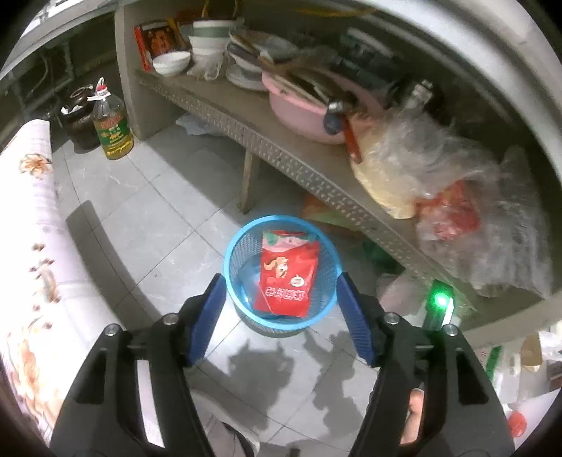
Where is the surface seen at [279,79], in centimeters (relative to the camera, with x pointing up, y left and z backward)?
(29.0, 0.6, -36.4)

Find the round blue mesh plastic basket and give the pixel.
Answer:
(232,260)

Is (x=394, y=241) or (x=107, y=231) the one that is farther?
(x=107, y=231)

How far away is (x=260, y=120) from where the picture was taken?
1.421 ft

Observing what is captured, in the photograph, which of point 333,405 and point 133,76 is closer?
point 333,405

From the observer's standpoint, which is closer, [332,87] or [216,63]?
[332,87]

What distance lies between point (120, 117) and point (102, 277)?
2.087 feet

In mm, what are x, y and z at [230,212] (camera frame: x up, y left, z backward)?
(41, 178, -731)

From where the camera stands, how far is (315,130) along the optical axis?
389 millimetres

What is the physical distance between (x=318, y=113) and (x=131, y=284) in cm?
68.0

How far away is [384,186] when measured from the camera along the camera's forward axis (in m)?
0.343

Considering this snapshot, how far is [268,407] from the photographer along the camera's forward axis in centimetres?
44.5

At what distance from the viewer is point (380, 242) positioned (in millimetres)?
388

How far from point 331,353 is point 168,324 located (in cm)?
63.0

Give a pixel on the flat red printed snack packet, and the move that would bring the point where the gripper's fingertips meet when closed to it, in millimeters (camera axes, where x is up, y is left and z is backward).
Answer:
(288, 274), offset (-87, -16, -385)

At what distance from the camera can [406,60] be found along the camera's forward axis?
39.0cm

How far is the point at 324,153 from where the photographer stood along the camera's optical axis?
0.413 m

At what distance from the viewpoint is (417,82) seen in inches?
16.62

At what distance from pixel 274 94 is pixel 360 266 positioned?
0.617 metres
